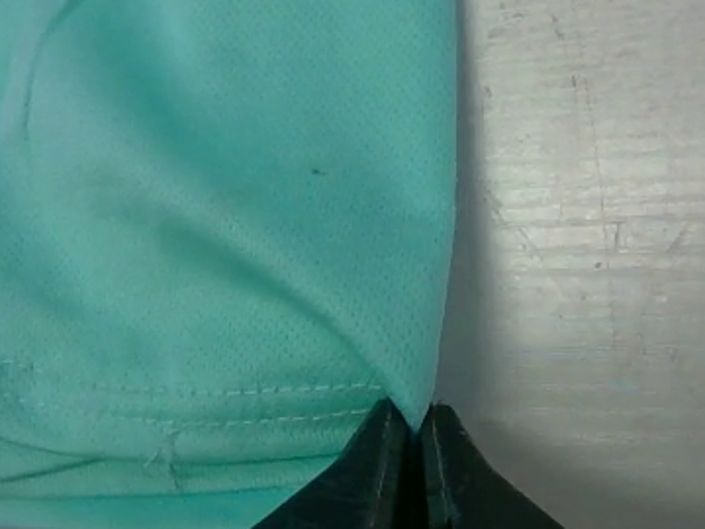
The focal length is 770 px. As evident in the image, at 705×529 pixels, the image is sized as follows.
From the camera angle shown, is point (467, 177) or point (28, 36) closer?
point (467, 177)

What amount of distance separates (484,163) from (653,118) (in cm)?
3.4

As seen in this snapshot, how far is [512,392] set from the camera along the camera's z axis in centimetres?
15.1

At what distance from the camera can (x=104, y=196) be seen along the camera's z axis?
172 mm

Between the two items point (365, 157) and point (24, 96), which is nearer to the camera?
point (365, 157)

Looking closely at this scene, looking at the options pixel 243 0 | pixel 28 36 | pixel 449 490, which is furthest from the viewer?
pixel 28 36

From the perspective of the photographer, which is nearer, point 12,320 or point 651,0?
point 651,0

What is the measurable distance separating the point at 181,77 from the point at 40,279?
0.180ft

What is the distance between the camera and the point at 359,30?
0.16m

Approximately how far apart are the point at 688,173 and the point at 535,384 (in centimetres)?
4.9

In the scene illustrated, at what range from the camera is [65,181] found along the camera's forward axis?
0.18 m

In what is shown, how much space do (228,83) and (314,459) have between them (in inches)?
3.16

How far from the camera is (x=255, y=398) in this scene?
15.5cm

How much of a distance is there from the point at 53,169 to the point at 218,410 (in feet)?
0.22

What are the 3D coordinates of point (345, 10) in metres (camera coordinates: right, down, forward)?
(-0.001, -0.051, 0.159)

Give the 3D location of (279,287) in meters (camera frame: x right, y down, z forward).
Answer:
(-0.014, 0.005, 0.153)

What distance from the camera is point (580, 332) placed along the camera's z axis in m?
0.15

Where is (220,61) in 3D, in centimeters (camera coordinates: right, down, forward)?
(-2.8, -4.3, 16.8)

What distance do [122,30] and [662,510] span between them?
15.2 centimetres

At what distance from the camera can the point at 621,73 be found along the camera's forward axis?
5.76 inches

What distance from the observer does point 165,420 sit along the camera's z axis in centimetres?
16.2

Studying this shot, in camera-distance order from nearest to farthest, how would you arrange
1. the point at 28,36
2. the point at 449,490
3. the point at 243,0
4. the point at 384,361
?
the point at 449,490
the point at 384,361
the point at 243,0
the point at 28,36

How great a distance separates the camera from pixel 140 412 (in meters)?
0.17
